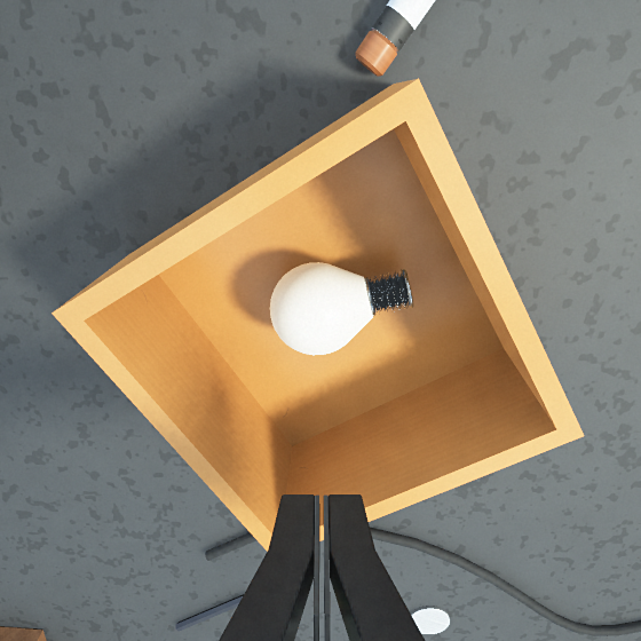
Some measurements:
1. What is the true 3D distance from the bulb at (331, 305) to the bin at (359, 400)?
Roughly 2.5 in in a straight line.
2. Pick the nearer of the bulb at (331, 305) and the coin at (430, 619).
Going with the bulb.
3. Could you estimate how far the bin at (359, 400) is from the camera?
Approximately 7.8 in.
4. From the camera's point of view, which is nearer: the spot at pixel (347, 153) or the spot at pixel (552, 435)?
The spot at pixel (347, 153), I think.
